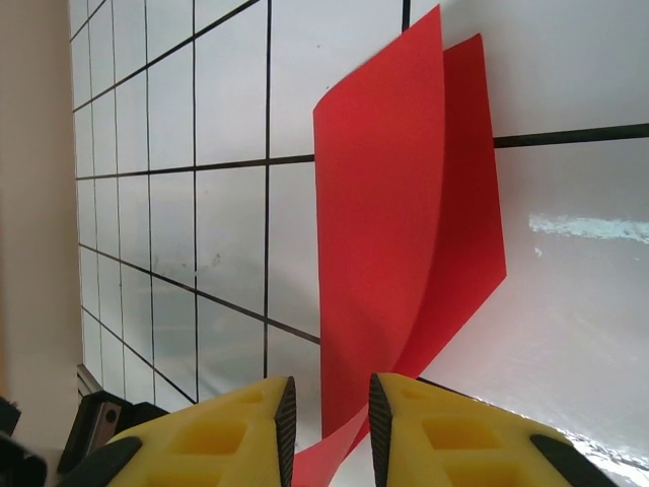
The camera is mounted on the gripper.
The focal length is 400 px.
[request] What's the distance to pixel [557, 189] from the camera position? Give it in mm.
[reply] 131 mm
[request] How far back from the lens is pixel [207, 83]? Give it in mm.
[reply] 296 mm
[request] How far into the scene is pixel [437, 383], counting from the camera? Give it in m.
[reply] 0.169 m
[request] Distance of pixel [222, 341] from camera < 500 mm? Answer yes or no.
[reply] yes
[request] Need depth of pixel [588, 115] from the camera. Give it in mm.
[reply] 123 mm
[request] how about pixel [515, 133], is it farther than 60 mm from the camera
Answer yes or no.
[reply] yes
